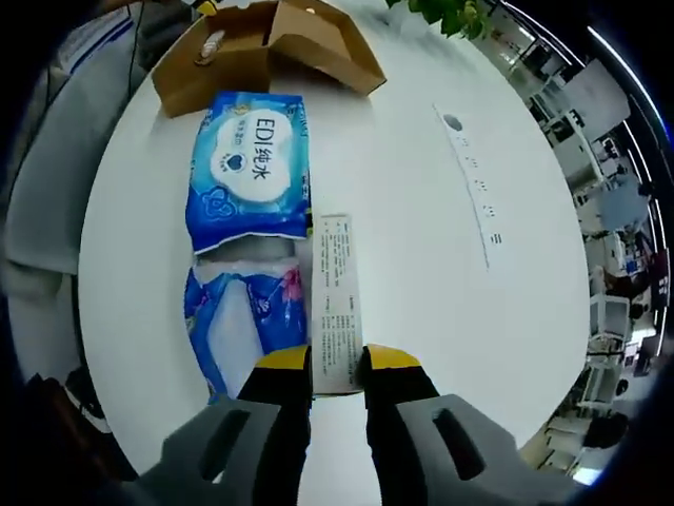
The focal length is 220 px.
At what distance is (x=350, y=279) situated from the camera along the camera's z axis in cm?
13.4

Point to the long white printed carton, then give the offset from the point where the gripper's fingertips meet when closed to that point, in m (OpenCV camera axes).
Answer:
(337, 300), offset (-0.012, -0.025, -0.002)

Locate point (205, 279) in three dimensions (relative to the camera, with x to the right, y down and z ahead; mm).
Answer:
(-102, 24, 149)

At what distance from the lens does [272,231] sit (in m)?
0.164

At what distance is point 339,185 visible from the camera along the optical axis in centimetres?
23.0

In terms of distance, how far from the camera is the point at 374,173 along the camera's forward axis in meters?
0.242

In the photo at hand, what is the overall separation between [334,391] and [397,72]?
1.577 ft

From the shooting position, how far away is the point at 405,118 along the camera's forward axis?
0.914 feet

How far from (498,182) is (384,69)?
0.293 metres

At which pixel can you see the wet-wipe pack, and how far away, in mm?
(251, 170), 170 mm

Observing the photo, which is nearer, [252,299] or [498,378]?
[252,299]

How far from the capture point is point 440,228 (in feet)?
0.798

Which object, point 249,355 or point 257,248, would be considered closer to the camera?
point 249,355

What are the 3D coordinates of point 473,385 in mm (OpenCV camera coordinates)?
(176, 177, 209)

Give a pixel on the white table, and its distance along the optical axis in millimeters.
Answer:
[422,211], 243 millimeters

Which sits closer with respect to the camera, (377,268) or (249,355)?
(249,355)

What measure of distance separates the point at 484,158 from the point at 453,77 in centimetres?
27.4

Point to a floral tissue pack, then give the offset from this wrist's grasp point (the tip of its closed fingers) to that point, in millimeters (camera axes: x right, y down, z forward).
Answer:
(248, 320), offset (-72, -7, 7)

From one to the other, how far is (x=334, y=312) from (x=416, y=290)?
12.9cm

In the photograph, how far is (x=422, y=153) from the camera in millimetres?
266

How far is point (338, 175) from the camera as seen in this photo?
233 mm
